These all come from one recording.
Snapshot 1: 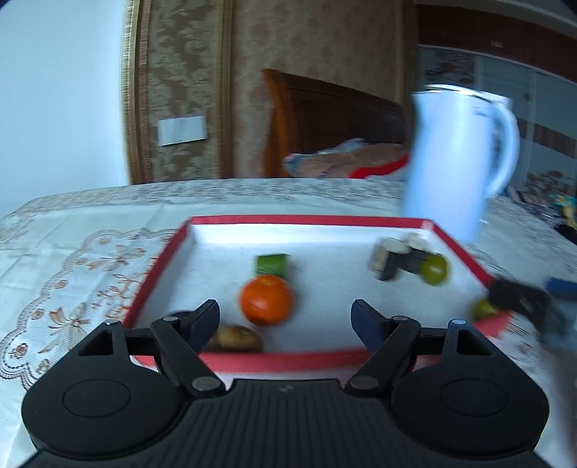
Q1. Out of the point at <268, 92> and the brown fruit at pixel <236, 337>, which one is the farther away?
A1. the point at <268, 92>

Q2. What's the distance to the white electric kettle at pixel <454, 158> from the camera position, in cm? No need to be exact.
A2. 32 cm

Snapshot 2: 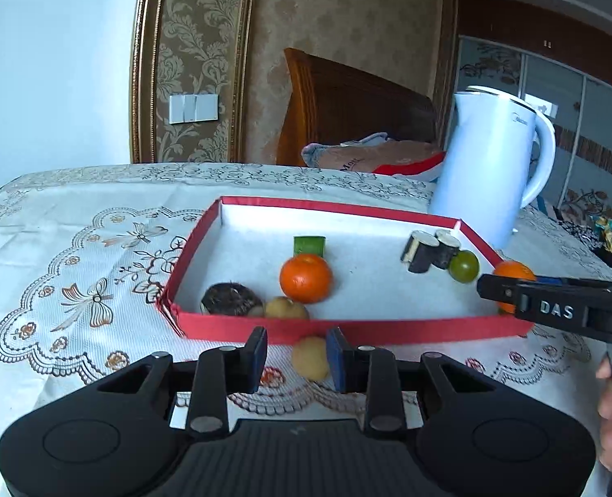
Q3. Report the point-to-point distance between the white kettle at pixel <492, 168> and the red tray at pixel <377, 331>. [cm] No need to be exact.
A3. 33 cm

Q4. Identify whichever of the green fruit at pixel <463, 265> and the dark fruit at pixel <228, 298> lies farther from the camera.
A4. the green fruit

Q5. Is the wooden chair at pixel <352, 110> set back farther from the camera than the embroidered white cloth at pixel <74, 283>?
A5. yes

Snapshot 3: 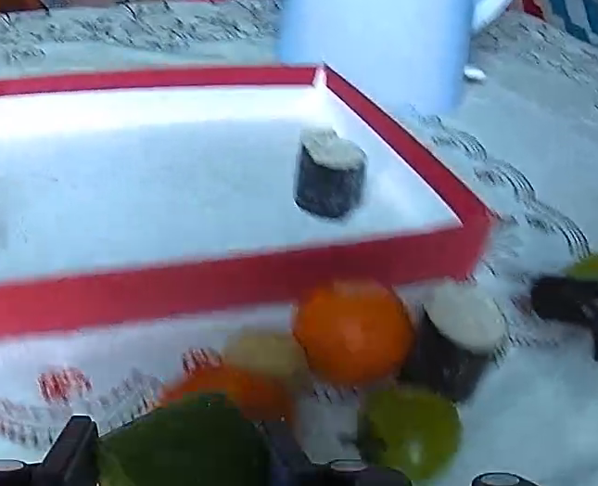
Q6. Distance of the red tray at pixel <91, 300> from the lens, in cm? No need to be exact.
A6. 25 cm

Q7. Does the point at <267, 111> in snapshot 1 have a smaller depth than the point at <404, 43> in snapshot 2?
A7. yes

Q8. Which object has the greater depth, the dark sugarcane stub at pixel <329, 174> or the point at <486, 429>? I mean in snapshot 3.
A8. the dark sugarcane stub at pixel <329, 174>

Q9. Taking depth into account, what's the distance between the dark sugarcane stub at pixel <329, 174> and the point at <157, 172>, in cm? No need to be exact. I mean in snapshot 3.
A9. 10 cm

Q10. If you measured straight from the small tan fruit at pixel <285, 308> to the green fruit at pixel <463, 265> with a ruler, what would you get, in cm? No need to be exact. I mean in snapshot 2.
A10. 20 cm

